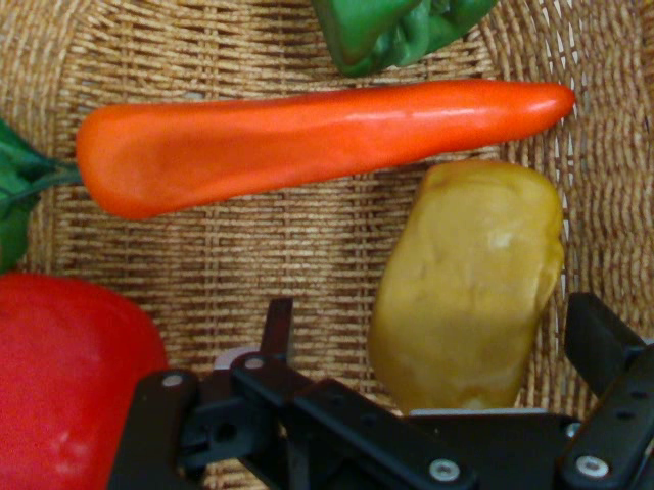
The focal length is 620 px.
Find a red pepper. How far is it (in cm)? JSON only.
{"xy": [60, 377], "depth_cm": 17.9}
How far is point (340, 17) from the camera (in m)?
0.19
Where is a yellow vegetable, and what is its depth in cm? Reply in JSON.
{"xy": [470, 282], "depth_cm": 19.2}
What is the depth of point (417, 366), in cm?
19.3
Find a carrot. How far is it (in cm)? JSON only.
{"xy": [307, 137], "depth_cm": 21.6}
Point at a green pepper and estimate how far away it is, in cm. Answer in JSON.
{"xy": [393, 32], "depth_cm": 21.0}
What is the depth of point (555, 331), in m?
0.23
